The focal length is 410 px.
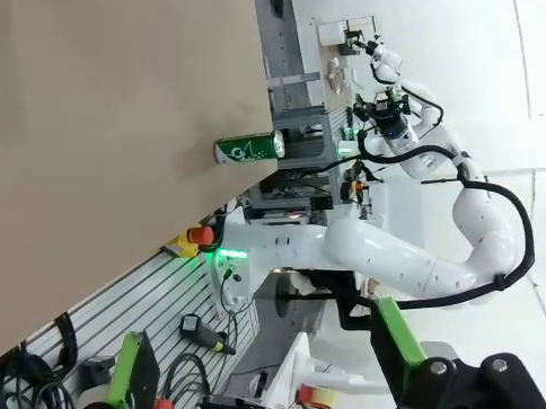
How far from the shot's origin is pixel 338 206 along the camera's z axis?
2847mm

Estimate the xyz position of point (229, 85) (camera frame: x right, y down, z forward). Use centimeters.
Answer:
(-9.1, -25.4, 83.5)

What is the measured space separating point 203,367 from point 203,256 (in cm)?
27.0

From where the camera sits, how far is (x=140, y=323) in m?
0.733

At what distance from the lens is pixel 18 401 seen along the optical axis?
1.380 ft

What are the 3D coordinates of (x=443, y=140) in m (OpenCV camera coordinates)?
(0.486, -0.182, 1.079)

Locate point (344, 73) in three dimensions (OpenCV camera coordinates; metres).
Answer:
(0.536, -0.969, 2.888)

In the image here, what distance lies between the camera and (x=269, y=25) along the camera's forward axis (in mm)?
3617

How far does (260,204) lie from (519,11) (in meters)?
3.297

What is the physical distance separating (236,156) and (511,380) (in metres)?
0.702

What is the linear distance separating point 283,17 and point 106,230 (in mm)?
4041

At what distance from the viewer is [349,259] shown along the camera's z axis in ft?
2.861

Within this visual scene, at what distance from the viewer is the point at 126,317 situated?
698 mm

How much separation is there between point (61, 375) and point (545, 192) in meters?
4.646

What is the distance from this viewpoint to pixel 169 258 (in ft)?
2.735

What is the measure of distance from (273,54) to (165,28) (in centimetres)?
330.5

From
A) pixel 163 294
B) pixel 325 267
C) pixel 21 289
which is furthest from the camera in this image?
pixel 325 267

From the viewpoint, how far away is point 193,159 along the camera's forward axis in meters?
0.708

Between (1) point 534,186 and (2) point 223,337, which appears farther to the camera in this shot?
(1) point 534,186

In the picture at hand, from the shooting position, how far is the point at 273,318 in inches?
135.92

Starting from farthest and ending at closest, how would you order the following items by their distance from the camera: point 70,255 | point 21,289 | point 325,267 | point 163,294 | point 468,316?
point 468,316
point 325,267
point 163,294
point 70,255
point 21,289

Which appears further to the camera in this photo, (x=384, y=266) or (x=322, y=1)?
(x=322, y=1)

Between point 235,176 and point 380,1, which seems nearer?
point 235,176
